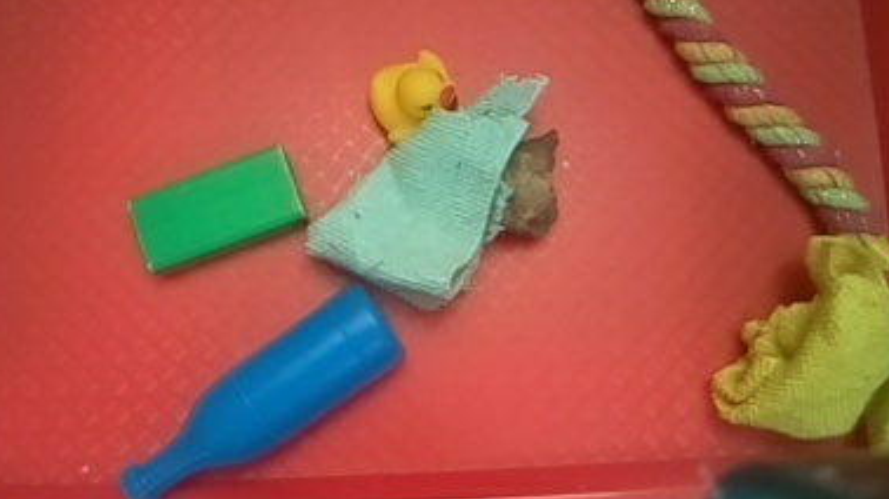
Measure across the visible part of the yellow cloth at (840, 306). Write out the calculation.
Actual size ~ 6.9 cm
Opposite edges: (826, 438), (848, 236)
Size in the image = sqrt((848 - 826)**2 + (438 - 236)**2) = 203 px
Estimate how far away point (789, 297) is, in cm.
29.6
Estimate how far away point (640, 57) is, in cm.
30.1
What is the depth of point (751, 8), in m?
0.304
